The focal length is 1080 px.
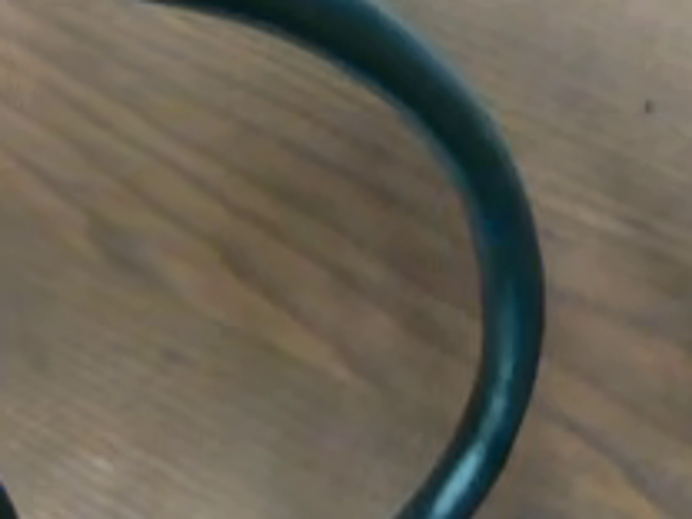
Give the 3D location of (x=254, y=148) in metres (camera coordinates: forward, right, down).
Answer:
(0.352, -0.029, -0.036)

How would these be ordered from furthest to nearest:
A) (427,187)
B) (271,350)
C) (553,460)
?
(427,187) > (271,350) > (553,460)

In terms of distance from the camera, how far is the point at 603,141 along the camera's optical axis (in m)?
0.339

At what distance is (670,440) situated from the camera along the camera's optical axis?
28.9 cm

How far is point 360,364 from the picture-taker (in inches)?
12.21

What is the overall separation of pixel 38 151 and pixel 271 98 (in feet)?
0.254

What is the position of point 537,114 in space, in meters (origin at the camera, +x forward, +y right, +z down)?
(0.347, 0.062, -0.047)

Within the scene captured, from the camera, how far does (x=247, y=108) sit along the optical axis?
0.360 metres

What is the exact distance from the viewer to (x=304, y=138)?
0.351 metres

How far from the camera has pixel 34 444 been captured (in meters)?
0.308

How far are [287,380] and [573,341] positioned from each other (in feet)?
0.271

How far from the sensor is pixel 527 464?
0.290m

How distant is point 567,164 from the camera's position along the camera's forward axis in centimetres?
33.6

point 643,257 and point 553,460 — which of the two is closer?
point 553,460

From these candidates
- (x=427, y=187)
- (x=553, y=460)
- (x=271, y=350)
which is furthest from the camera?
(x=427, y=187)

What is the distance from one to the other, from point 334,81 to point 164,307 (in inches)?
3.77

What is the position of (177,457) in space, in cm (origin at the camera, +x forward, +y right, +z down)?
(30.2, -4.6, 5.5)

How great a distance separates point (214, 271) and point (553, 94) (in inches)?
4.85

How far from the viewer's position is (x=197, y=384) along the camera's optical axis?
0.313 meters

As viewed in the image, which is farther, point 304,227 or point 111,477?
point 304,227

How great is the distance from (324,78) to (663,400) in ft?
0.504

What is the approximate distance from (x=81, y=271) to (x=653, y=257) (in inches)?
6.81
